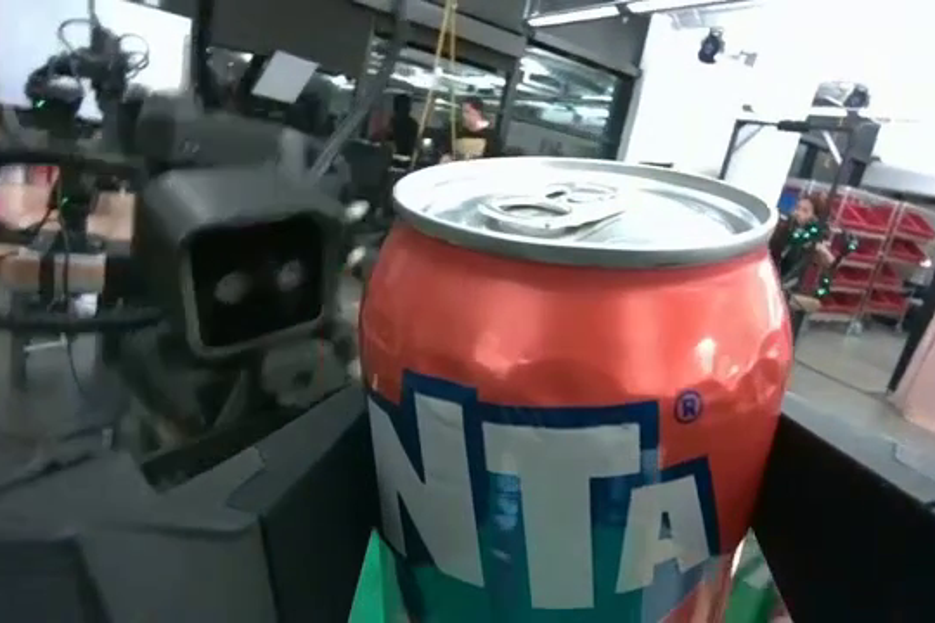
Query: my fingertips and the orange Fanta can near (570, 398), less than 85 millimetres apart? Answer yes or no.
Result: yes
